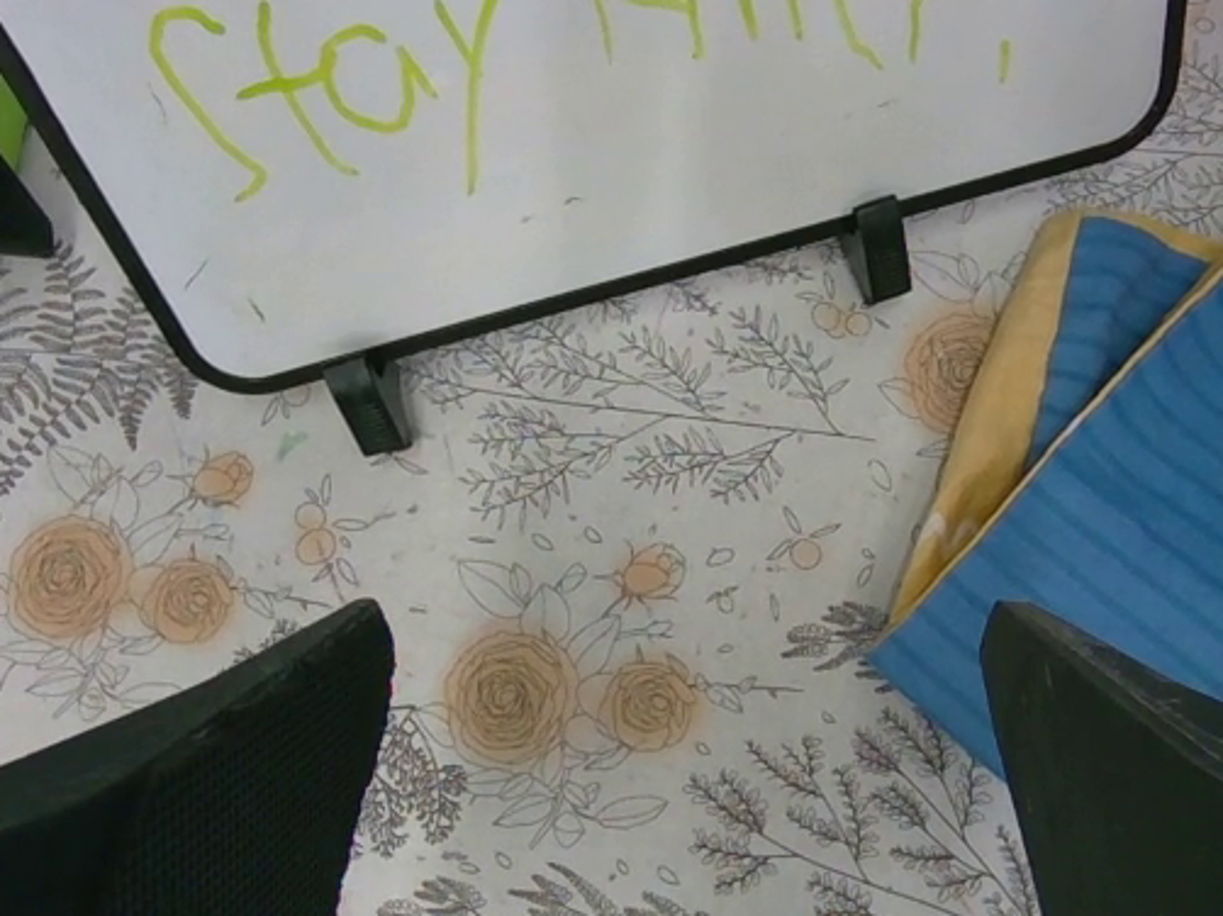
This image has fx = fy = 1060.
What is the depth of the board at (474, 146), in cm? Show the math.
True size ≈ 29.2 cm
Edges: (52, 146), (1124, 146)
Size in pixels = 1124 - 52 = 1072 px
Distance = focal length · true size / size in pixels = 1060 · 29.2 / 1072 = 28.9 cm
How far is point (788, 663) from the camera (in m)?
0.31
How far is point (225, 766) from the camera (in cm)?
9.7
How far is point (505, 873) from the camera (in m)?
0.30
